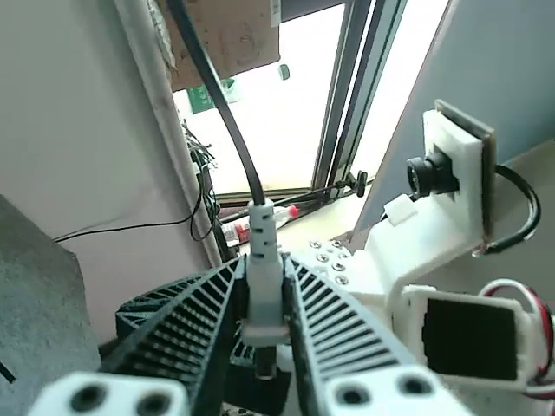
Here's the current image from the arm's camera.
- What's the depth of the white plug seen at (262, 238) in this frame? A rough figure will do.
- 13 cm
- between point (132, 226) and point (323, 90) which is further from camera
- Point (323, 90)
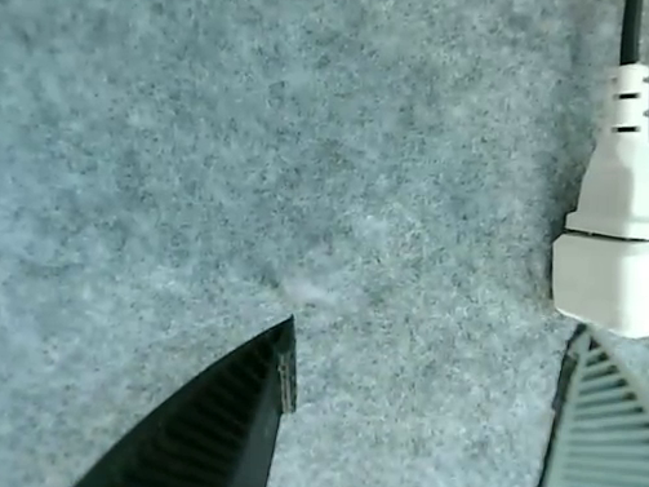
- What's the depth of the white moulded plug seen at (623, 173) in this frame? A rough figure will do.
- 13 cm
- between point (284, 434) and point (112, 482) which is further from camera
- Point (284, 434)
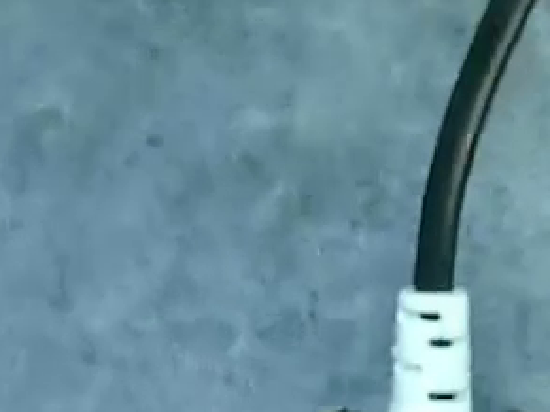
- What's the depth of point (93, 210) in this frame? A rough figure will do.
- 15 cm
